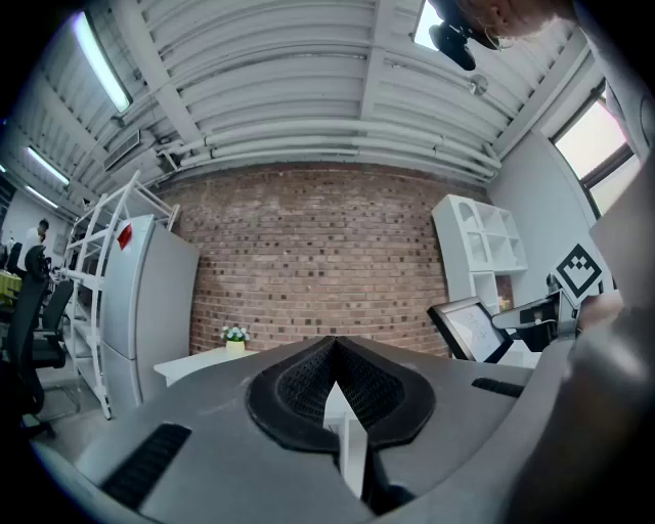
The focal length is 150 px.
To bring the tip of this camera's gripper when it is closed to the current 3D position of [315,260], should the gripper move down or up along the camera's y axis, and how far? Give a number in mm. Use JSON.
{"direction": "up", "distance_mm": 59}

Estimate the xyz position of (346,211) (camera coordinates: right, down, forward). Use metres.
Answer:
(0.127, -0.433, 1.299)

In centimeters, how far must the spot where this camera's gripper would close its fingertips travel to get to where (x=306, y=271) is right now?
105.1

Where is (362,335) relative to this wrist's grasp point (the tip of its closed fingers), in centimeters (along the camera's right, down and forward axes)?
(21.3, 47.4, 92.1)

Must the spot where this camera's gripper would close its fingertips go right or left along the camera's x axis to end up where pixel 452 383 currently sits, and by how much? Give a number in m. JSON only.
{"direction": "right", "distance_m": 0.041}

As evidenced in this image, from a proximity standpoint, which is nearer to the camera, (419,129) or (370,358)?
(370,358)

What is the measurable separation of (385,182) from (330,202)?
623 mm

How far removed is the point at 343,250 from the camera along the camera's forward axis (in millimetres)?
1200

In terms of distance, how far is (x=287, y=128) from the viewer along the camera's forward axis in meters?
1.087

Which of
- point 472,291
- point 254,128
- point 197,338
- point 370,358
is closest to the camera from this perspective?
point 370,358

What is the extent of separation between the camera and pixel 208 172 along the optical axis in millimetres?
1412

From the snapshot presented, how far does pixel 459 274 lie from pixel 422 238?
1.456 ft

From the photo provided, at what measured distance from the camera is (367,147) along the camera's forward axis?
132.4 centimetres

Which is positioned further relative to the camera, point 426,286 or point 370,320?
point 426,286

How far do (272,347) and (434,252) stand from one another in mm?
1521

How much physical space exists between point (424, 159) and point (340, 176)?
37.78 inches

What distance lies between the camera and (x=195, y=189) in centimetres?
133.8

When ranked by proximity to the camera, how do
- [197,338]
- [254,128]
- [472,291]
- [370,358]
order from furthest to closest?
1. [254,128]
2. [197,338]
3. [472,291]
4. [370,358]

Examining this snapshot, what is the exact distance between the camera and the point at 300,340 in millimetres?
1005

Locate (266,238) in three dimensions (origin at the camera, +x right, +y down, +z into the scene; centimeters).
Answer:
(-53.1, -18.2, 120.1)

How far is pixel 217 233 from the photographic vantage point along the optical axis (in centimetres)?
119.9

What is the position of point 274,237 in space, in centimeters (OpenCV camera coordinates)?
(-46.1, -19.0, 120.6)

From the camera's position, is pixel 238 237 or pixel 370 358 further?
pixel 238 237

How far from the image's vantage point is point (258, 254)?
1164 mm

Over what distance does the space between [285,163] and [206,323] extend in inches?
66.44

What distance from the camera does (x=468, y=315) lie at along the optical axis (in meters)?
0.186

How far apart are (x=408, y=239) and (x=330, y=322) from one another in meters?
0.939
